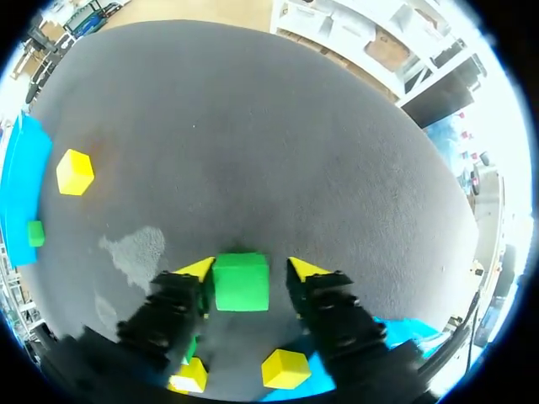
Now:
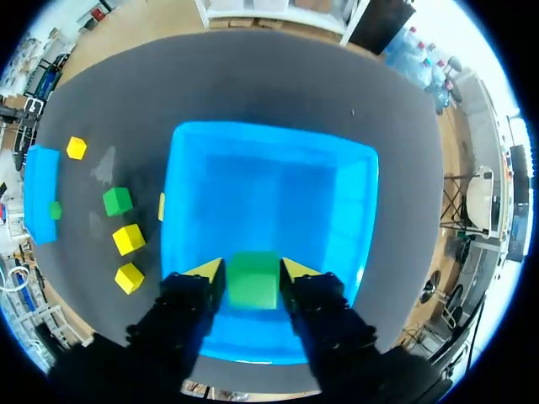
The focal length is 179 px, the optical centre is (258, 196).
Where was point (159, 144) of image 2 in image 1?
[278, 283]
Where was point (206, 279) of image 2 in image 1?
on the gripper
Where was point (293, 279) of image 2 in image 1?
on the gripper
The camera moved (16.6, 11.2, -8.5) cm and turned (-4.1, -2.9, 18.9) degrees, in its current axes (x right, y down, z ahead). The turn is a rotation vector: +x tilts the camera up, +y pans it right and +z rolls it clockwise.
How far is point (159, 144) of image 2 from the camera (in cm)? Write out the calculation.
Match in image 1: (278, 283)
Lens distortion: too large to triangulate
Depth by eye ≈ 20.0 cm
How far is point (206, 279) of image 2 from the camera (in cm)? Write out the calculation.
Match in image 1: it moves with the camera, so can't triangulate
Depth by eye ≈ 8.6 cm
